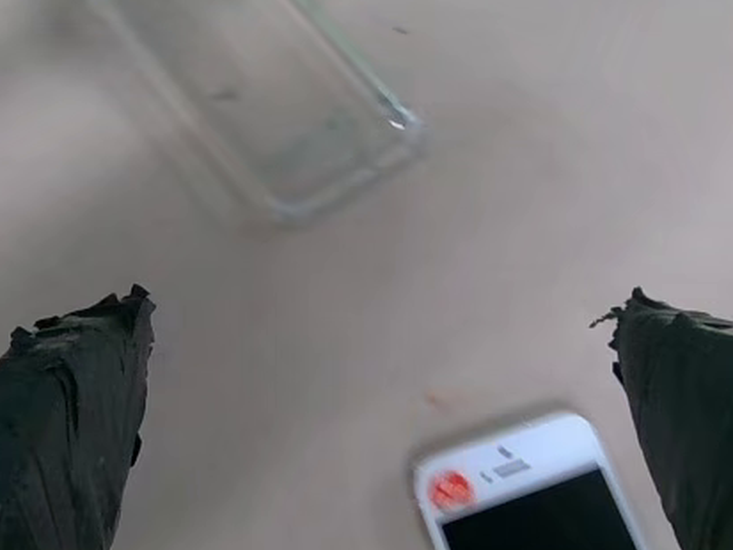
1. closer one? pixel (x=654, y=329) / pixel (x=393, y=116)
pixel (x=654, y=329)
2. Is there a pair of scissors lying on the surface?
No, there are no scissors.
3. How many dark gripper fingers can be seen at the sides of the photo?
There are two dark gripper fingers.
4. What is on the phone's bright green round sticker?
The round mark is red-orange, not green.
